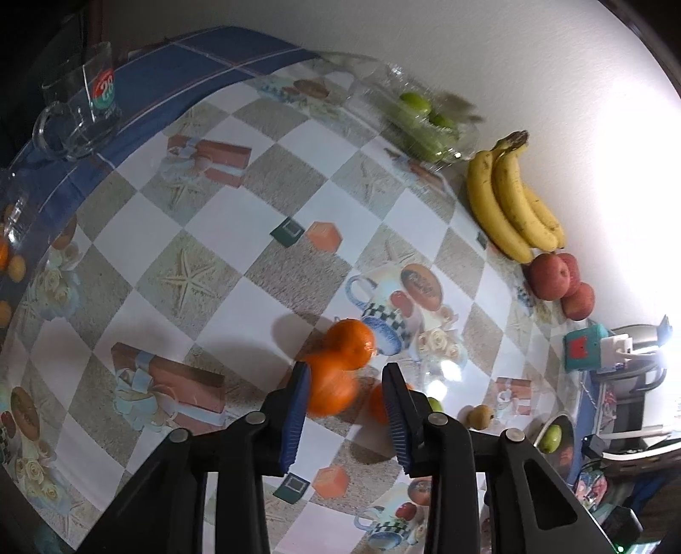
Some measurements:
Prompt: Of point x=392, y=90 and point x=297, y=468, is the latter farther from the camera?
Response: No

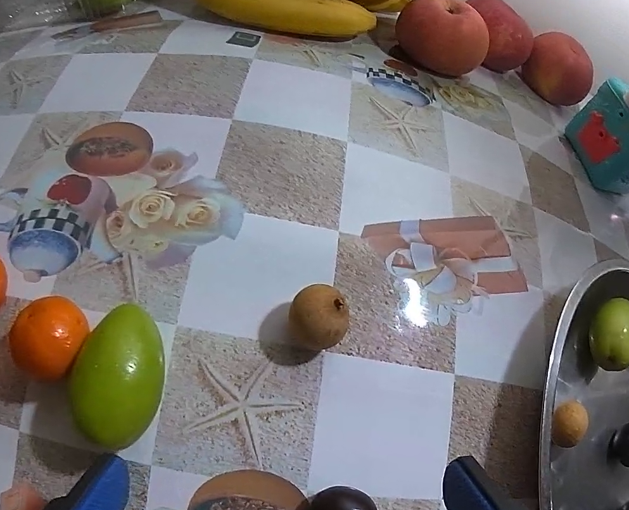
Prompt: Of point x=451, y=28 and point x=614, y=348, is the latter farther from the camera?
Response: No

